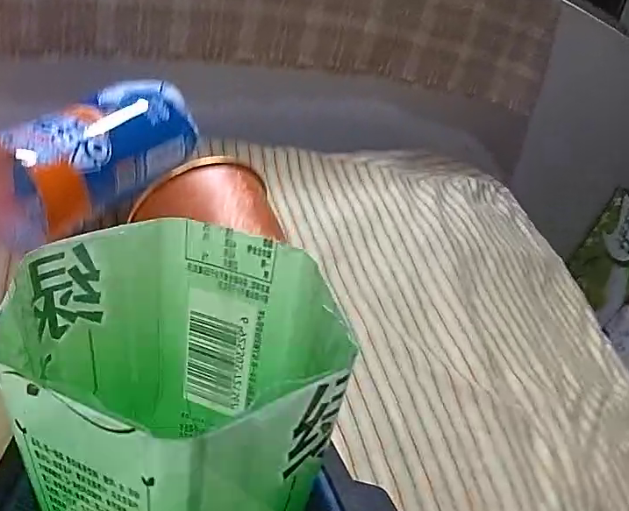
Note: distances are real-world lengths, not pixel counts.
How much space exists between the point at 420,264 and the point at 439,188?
10.2 cm

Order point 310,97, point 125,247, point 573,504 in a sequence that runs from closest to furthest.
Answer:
point 125,247
point 573,504
point 310,97

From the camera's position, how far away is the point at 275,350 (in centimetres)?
11.0

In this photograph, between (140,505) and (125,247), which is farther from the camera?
(125,247)

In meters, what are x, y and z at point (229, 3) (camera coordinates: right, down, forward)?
(-0.047, -0.167, 0.328)

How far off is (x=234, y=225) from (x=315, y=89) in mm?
224

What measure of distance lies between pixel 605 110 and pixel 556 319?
34.2cm

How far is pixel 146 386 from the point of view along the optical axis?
11.8 centimetres

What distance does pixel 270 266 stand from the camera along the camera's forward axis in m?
0.106

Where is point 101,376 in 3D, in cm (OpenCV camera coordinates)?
(-4.5, 2.6, 10.8)

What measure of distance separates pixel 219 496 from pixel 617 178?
75.5cm

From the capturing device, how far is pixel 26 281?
86 millimetres

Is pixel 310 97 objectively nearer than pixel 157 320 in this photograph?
No

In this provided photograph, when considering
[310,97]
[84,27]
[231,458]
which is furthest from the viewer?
[310,97]

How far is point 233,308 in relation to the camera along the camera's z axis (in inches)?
4.38

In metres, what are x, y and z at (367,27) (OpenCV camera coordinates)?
(0.047, -0.169, 0.381)

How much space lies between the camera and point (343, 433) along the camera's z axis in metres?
0.230

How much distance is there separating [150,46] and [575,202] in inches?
22.54

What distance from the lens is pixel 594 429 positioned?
28.6cm

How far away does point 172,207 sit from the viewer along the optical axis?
21.8 centimetres

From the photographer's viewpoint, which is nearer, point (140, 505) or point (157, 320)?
point (140, 505)

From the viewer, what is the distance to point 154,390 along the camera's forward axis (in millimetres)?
120

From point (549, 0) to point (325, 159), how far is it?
270mm
